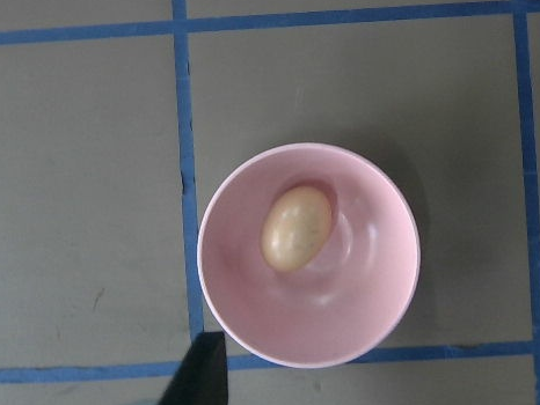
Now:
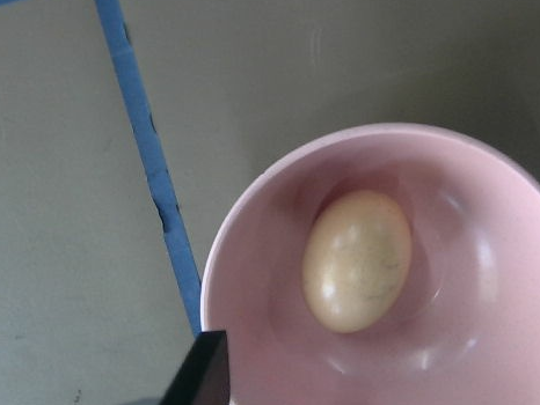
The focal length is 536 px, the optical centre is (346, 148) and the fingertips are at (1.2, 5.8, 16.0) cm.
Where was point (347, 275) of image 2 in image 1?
[287, 234]
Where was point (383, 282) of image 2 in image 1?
[307, 239]
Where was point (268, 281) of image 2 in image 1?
[240, 232]
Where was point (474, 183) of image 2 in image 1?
[374, 195]
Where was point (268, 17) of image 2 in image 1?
[274, 74]
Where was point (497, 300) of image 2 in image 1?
[374, 271]
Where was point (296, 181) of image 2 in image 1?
[269, 171]
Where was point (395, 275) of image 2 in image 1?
[316, 238]
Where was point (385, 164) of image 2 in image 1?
[326, 174]
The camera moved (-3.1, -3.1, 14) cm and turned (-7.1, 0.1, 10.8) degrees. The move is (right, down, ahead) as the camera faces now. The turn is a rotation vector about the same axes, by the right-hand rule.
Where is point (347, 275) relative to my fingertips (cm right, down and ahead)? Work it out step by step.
Match in image 1: (287, 234)
Lens distortion: small
Without the rotation = (287, 234) rotated by (7.1, -0.1, -10.8) degrees = (298, 177)
Parallax in y = 177 - 275 = -98 px
Pixels from centre = 177 - 148 = 29 px
Depth = (focal length × move down - pixels from centre × move ahead) / parallax = (536 × (-3.1) - 29 × 14) / (-98) = (-1661.6 - 406) / (-98) = -2067.6 / (-98) = 21.1 cm
Right of the camera = (x - centre x) × depth / focal length = (347 - 346) × 21.1 / 536 = 0.0 cm
Down from the camera = (y - centre y) × depth / focal length = (275 - 148) × 21.1 / 536 = 5.0 cm
Offset = (right, down, depth) - fingertips = (0.0, 5.0, 21.1) - (1.2, 5.8, 16.0) = (-1.2, -0.8, 5.1) cm
Between the fingers? no
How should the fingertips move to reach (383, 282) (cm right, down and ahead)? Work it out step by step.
Match in image 1: (307, 239)
Lens distortion: small
Without the rotation = (307, 239) rotated by (7.1, -0.1, -10.8) degrees = (318, 178)
Parallax in y = 178 - 282 = -104 px
Pixels from centre = 178 - 148 = 30 px
Depth = (focal length × move down - pixels from centre × move ahead) / parallax = (536 × (-3.1) - 30 × 14) / (-104) = (-1661.6 - 420) / (-104) = -2081.6 / (-104) = 20.0 cm
Right of the camera = (x - centre x) × depth / focal length = (383 - 346) × 20.0 / 536 = 1.4 cm
Down from the camera = (y - centre y) × depth / focal length = (282 - 148) × 20.0 / 536 = 5.0 cm
Offset = (right, down, depth) - fingertips = (1.4, 5.0, 20.0) - (1.2, 5.8, 16.0) = (0.2, -0.8, 4.0) cm
Between the fingers? no
